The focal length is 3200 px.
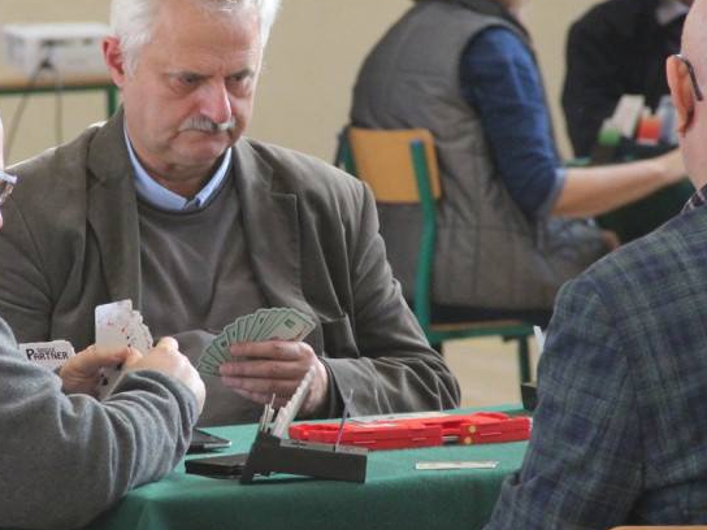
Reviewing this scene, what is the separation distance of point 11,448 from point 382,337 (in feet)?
5.89

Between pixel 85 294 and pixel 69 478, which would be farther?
pixel 85 294

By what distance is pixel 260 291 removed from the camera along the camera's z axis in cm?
491

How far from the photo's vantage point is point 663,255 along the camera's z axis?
3.05 meters

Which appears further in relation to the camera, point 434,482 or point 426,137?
point 426,137

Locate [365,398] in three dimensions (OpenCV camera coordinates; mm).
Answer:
(18, 195, 4697)

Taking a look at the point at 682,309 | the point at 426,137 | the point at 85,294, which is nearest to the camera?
the point at 682,309

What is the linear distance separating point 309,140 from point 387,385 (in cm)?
933

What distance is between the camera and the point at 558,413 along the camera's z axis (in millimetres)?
3039

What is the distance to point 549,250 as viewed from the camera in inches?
306

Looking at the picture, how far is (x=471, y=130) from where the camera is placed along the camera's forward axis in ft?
25.0

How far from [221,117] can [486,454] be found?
1.09 m

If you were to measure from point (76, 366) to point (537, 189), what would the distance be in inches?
135

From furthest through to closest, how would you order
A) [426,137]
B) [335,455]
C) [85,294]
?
[426,137] → [85,294] → [335,455]

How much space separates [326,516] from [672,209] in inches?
182

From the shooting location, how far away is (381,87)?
7.84 metres

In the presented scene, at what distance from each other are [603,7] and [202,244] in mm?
4131

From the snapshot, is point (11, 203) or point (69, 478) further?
point (11, 203)

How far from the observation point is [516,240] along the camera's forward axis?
7.69 meters

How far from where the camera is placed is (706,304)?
3003 mm

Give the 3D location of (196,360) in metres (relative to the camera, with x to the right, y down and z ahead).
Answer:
(-0.23, 0.14, 4.70)

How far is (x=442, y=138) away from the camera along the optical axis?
7673 mm

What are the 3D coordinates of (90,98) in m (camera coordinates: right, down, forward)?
(-1.12, -0.71, 13.60)
